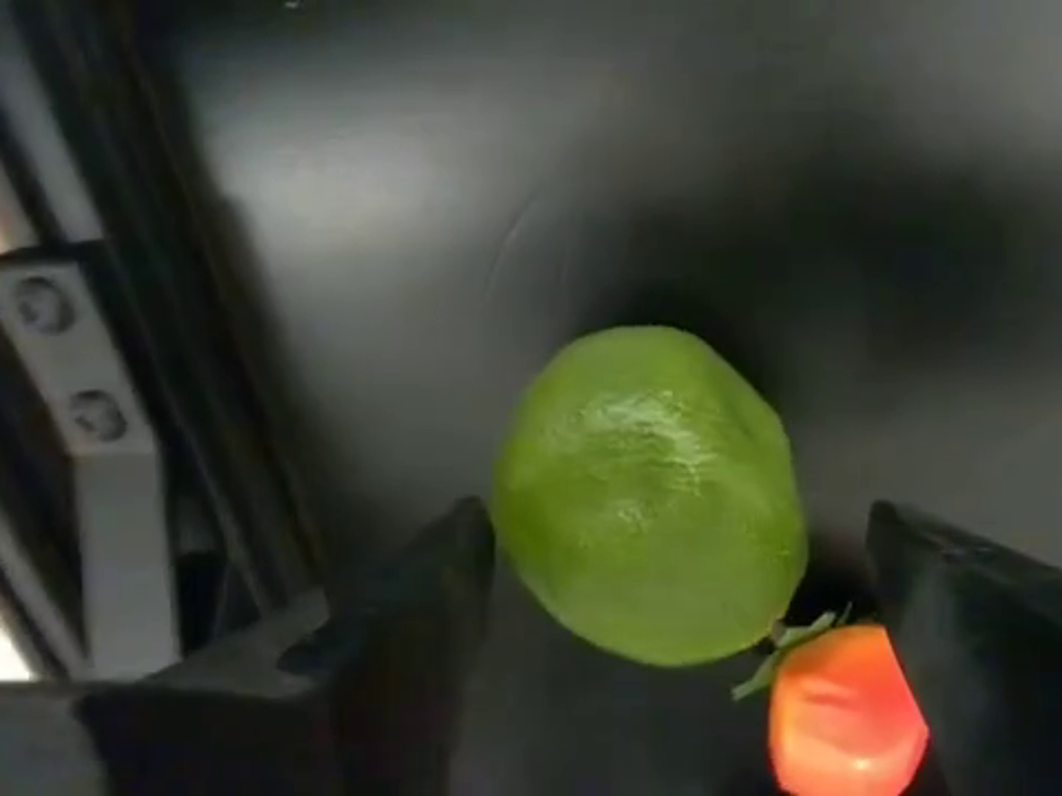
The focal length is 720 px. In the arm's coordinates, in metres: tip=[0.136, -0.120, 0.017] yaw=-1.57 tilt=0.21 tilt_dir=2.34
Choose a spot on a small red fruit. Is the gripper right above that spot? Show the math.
Small red fruit: pixel (846, 708)
Going straight down, the gripper lands at: (685, 530)
Offset right in the image: about 0.028 m
Offset up in the image: about -0.033 m
Image right, in the arm's axes = (cos(yaw), sin(yaw)) = (cos(-1.57), sin(-1.57)) = (0.001, -1.000)
Image up, in the arm's axes = (-sin(yaw), cos(yaw)) = (1.000, 0.001)
Move = offset right * image right + offset up * image up = 0.028 * (0.001, -1.000) + (-0.033) * (1.000, 0.001) = (-0.033, -0.028) m
Target = tip + move = (0.136, -0.120) + (-0.033, -0.028) = (0.103, -0.148) m
Distance to move = sqrt((-0.033)^2 + (-0.028)^2) = 0.043 m
Lined up (within 0.02 m)? 0.043 >= 0.02, so no
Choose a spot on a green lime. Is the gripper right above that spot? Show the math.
Green lime: pixel (649, 491)
Going straight down, the gripper lands at: (685, 530)
Offset right in the image: about -0.005 m
Offset up in the image: about 0.013 m
Image right, in the arm's axes = (cos(yaw), sin(yaw)) = (cos(-1.57), sin(-1.57)) = (0.001, -1.000)
Image up, in the arm's axes = (-sin(yaw), cos(yaw)) = (1.000, 0.001)
Move = offset right * image right + offset up * image up = -0.005 * (0.001, -1.000) + 0.013 * (1.000, 0.001) = (0.013, 0.005) m
Target = tip + move = (0.136, -0.120) + (0.013, 0.005) = (0.149, -0.115) m
Distance to move = sqrt(0.013^2 + 0.005^2) = 0.014 m
Lined up (within 0.02 m)? 0.014 < 0.02, so yes
